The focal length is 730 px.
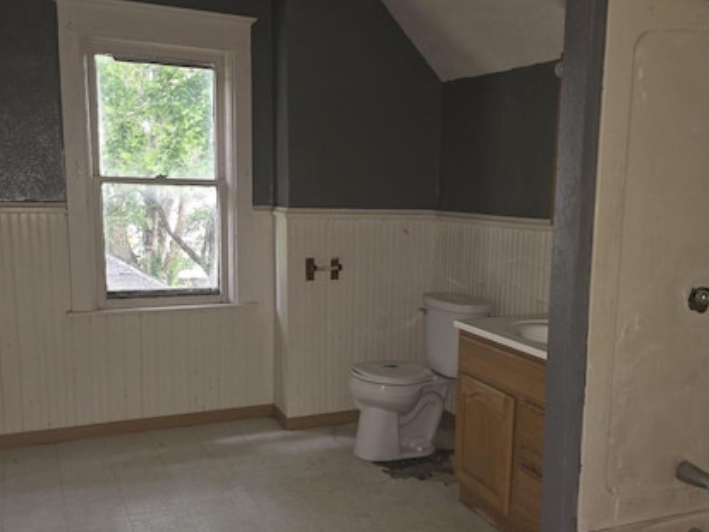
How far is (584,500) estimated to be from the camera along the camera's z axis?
198cm

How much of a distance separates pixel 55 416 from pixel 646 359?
9.24 ft

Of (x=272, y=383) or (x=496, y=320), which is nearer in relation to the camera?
(x=496, y=320)

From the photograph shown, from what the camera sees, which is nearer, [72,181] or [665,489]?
[665,489]

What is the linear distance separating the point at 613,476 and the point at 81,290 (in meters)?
2.61

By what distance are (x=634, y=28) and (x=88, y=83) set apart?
2579 mm

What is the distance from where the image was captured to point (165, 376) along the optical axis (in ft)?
12.4

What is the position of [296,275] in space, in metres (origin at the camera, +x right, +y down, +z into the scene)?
(-0.30, 0.05, 3.78)

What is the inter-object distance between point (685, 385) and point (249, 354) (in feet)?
8.02

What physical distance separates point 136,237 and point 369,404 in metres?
1.44

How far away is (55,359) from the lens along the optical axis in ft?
11.6

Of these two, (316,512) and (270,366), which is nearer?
(316,512)

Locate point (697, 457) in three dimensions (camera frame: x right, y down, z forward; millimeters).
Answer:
(1009, 562, 2097)

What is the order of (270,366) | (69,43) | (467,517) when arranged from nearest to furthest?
(467,517) < (69,43) < (270,366)

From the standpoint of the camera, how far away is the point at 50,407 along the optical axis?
140 inches

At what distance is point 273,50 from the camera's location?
383cm

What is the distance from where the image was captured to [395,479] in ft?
10.5

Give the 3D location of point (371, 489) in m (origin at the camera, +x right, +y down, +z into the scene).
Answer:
(0.07, 0.97, 3.09)

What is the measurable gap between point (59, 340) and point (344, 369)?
1.45m

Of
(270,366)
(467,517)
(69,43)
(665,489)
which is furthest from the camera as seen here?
(270,366)

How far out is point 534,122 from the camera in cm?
333

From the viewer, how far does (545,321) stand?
2.93 meters

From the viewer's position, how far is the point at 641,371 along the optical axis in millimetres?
1987
